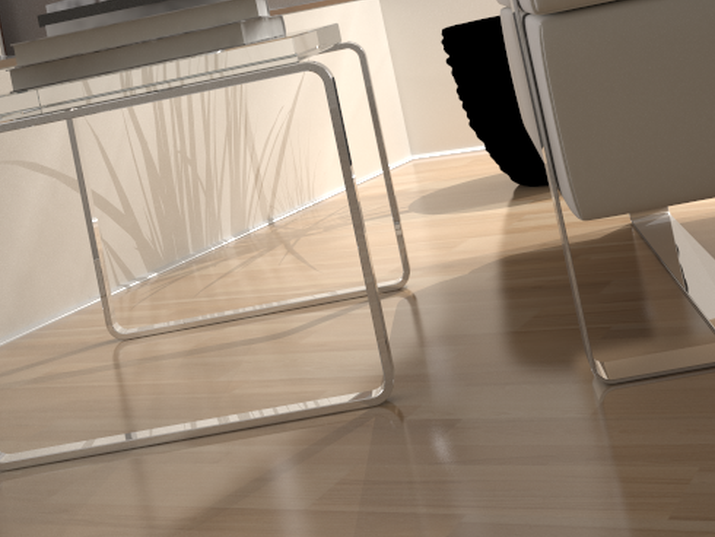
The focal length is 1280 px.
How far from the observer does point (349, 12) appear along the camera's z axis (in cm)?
317

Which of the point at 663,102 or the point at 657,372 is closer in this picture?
the point at 663,102

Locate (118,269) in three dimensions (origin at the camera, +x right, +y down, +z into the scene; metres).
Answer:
(-0.44, 0.00, 2.39)

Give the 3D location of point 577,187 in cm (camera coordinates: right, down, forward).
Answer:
(20, -7, 116)

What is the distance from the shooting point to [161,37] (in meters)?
1.43

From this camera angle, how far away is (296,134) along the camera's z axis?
2.93m

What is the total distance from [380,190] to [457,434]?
1700 mm

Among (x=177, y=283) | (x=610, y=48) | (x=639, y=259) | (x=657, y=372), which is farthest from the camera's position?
(x=177, y=283)

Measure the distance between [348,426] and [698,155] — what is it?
1.53 feet

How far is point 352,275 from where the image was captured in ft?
6.91

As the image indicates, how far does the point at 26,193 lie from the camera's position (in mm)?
2194

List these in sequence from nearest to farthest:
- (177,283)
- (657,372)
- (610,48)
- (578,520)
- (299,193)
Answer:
1. (578,520)
2. (610,48)
3. (657,372)
4. (177,283)
5. (299,193)

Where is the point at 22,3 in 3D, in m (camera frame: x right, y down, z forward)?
(-1.05, -0.81, 3.91)

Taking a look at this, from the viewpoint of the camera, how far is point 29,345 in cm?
209

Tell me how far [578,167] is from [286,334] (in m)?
0.74

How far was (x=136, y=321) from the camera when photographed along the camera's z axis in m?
2.10

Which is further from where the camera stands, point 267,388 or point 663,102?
point 267,388

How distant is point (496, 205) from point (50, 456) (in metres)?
1.21

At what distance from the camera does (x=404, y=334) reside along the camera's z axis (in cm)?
168

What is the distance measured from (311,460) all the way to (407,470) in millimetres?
118

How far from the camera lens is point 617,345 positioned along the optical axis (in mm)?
1459

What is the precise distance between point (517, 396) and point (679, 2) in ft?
1.47

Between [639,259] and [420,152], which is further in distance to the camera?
[420,152]
